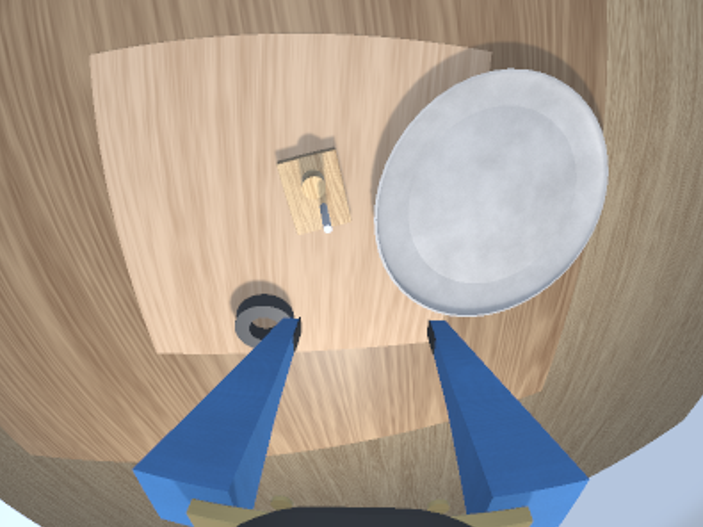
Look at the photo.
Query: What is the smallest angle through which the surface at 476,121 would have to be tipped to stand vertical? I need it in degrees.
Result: 89°
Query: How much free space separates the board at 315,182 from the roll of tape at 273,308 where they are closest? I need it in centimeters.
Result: 8 cm
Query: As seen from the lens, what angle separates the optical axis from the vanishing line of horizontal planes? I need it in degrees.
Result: 56°
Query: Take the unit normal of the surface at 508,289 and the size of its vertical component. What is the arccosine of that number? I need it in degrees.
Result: 19°
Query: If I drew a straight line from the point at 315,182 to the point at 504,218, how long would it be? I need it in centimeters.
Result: 20 cm
